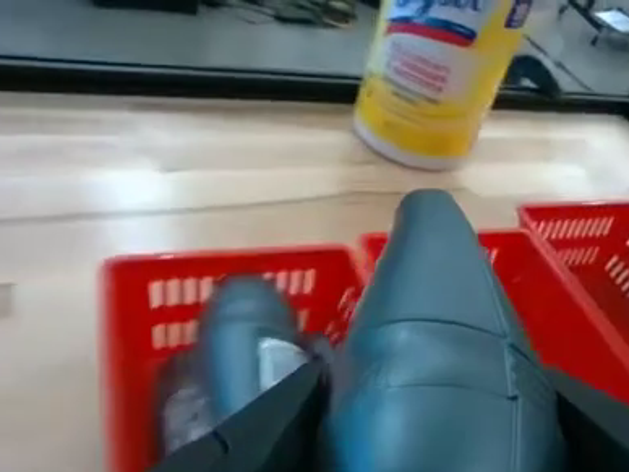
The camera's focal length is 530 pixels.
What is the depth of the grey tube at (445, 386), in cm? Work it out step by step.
Physical size ≈ 3.6 cm
Opposite edges: (333, 386), (551, 386)
Size in pixels = 551 - 333 = 218 px
Depth = focal length · physical size / size in pixels = 530 · 3.6 / 218 = 8.8 cm
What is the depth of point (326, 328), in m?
0.270
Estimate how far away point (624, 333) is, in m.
0.356
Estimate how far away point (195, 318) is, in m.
0.238
